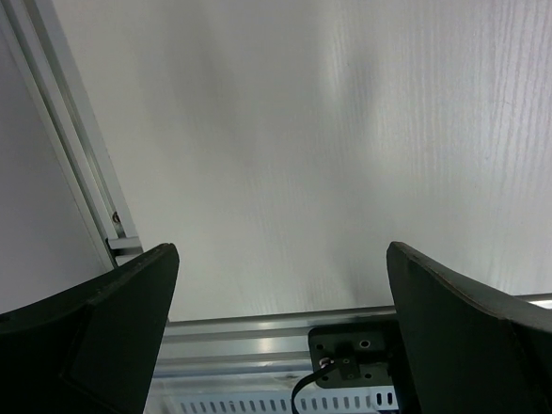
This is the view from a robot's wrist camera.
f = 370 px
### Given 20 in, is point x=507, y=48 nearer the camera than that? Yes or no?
Yes.

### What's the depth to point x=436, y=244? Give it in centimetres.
I'd estimate 28.6 cm.

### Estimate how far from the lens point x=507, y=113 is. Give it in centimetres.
Maybe 24.0 cm.

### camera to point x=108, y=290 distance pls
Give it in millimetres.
Point x=108, y=290 sits about 95 mm away.

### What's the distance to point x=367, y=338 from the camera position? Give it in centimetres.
Looks like 32.7 cm.

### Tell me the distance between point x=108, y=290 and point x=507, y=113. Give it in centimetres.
Roughly 25.8 cm in a straight line.

